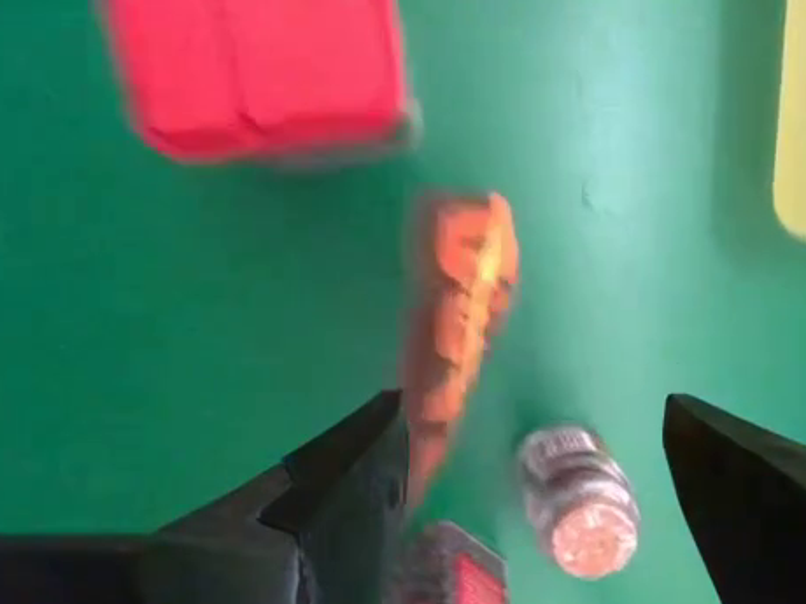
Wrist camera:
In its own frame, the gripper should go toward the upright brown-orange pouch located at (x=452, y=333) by 1.9cm left and 0.5cm up.
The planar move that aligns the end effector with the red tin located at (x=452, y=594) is 2.4cm left and 12.3cm down.
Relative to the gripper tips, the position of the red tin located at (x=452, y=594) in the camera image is lower.
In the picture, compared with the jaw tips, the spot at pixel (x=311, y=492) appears lower.
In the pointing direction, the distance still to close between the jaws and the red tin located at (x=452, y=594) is 7.4cm.
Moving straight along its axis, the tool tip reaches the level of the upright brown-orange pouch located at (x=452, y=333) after 3.0cm.
